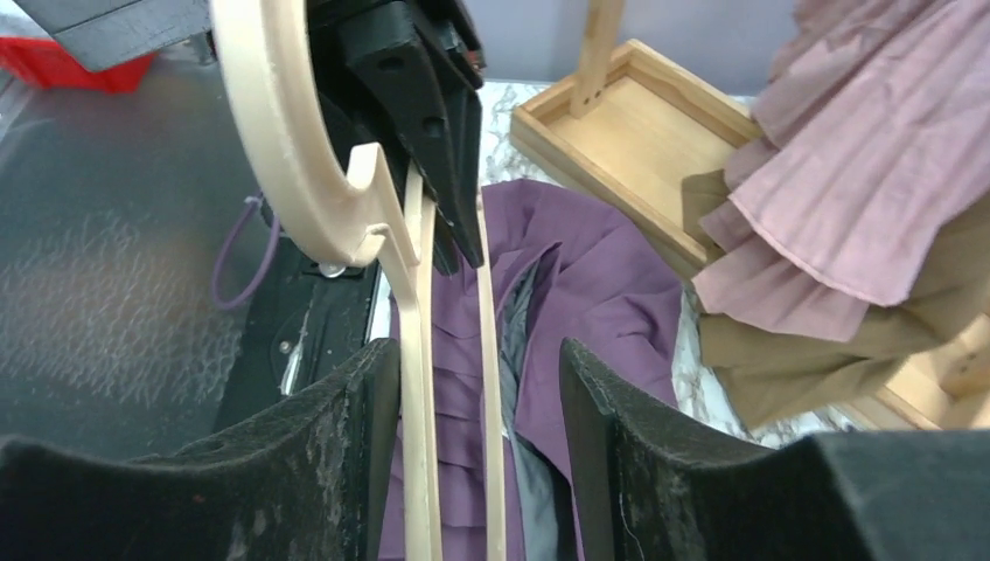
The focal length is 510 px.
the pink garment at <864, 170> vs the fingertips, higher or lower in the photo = higher
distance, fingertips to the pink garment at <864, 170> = 24.7 cm
